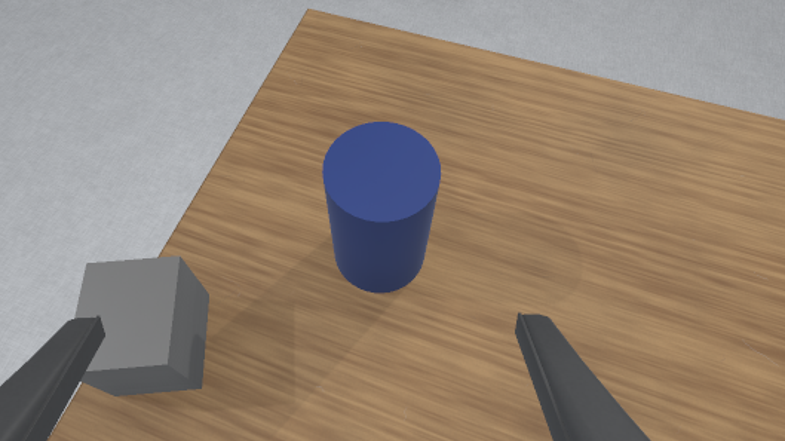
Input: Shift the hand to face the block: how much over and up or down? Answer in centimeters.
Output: 6.8 cm to the left / 6.1 cm down
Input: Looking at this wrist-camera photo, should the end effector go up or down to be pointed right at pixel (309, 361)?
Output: Down
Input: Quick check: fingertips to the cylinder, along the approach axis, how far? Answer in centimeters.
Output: 7.7 cm
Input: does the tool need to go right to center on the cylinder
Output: Yes
